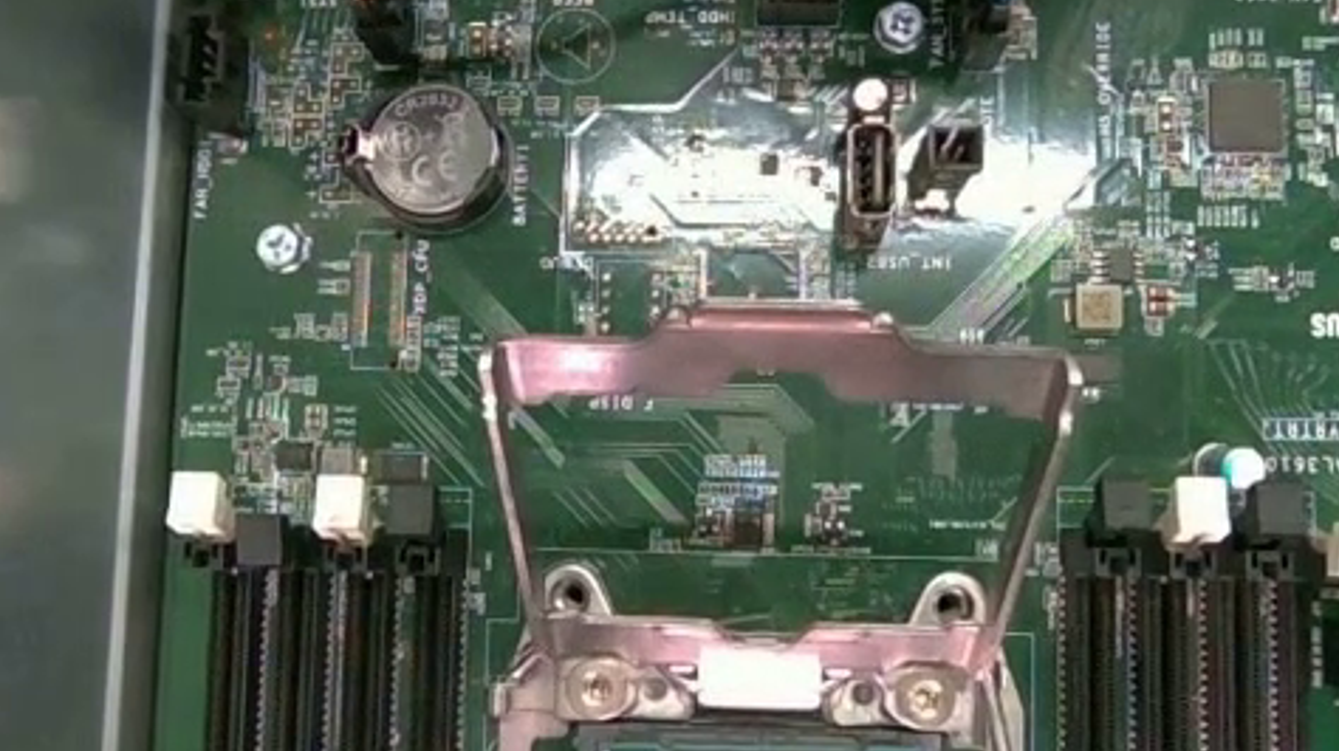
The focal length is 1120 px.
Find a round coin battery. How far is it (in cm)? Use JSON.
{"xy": [422, 162], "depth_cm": 16.6}
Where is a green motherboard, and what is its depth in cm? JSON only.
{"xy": [1142, 365], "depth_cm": 16.6}
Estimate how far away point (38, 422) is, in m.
0.144
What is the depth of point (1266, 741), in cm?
15.6
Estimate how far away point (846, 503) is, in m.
0.165
